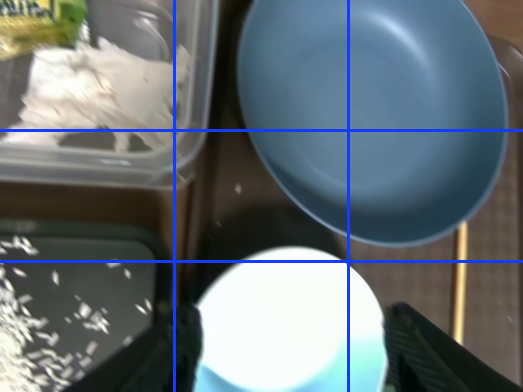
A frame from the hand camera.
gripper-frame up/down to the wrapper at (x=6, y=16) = up by 76 mm
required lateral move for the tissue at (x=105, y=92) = left
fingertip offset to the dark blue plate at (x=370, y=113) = right by 62 mm; up by 9 mm; forward by 207 mm
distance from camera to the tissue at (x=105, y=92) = 180 mm
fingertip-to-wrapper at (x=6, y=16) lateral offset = left by 147 mm
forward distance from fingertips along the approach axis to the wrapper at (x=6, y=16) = 132 mm
